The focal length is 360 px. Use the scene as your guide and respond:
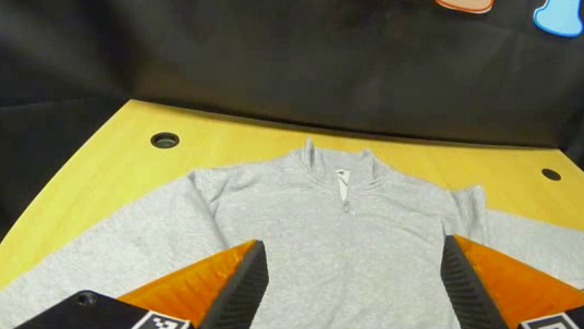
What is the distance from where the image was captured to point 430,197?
1.853ft

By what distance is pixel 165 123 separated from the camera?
665 mm

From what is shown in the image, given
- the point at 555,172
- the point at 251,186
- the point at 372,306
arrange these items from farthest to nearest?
1. the point at 555,172
2. the point at 251,186
3. the point at 372,306

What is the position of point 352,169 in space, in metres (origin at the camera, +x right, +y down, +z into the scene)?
(0.106, 0.011, 0.611)

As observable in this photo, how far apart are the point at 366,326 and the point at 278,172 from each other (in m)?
0.315

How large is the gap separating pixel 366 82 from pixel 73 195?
1.864 ft

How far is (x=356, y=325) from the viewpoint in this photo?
1.179ft

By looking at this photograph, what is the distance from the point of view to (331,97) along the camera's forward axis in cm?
66.6

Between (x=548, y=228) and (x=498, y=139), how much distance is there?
0.319 metres

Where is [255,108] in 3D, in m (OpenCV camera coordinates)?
(-0.076, -0.126, 0.698)

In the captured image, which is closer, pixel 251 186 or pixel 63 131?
pixel 251 186

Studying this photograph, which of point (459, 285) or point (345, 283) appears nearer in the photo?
point (459, 285)

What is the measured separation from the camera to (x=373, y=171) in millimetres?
604

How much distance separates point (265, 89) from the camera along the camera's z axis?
666 mm

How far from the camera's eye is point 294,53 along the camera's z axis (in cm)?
60.6

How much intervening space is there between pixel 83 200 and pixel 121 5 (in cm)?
40.1

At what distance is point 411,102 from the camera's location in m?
0.666
